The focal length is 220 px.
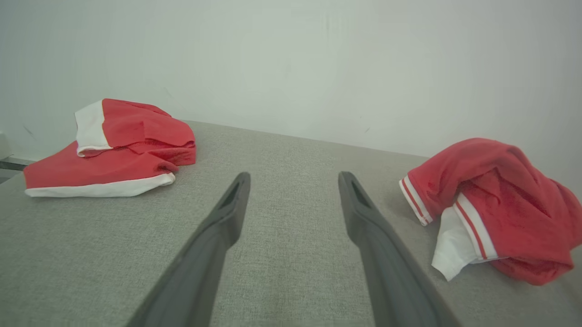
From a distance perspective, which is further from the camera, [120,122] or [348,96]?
[348,96]

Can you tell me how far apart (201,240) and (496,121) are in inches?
35.23

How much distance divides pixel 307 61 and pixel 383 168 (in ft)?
1.154

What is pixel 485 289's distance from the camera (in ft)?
0.717

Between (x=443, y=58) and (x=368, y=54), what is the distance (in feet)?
0.667

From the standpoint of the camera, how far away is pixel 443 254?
229mm

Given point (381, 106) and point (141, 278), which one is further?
point (381, 106)

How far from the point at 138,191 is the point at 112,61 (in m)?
0.537

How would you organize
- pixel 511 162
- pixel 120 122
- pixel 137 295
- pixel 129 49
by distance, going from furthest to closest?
pixel 129 49 → pixel 120 122 → pixel 511 162 → pixel 137 295

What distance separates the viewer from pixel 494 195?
223mm

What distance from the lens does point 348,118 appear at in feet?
2.103

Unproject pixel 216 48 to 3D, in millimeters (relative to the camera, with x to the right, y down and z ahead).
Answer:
(-193, -320, 551)

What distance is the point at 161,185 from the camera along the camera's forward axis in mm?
252

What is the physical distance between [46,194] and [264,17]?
1.767ft

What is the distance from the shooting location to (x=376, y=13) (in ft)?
1.712

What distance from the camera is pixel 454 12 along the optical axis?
522 mm

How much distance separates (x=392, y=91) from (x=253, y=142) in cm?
43.5

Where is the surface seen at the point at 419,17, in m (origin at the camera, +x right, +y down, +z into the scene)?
(0.316, -0.388, 0.527)

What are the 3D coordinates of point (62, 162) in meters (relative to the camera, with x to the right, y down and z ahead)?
(-0.271, -0.014, 0.246)

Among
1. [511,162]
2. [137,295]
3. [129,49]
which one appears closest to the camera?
[137,295]

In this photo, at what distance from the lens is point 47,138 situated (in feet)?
2.128

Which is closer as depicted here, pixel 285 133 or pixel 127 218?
pixel 127 218

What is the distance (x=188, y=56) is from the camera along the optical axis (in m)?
0.558
